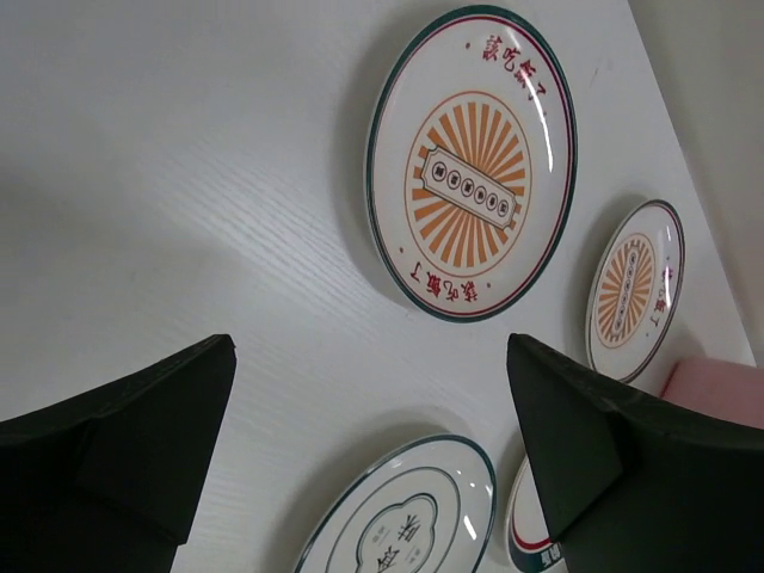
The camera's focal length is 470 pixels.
Right now, the plate located at (418, 513) is 0.23 m from the gripper tips.
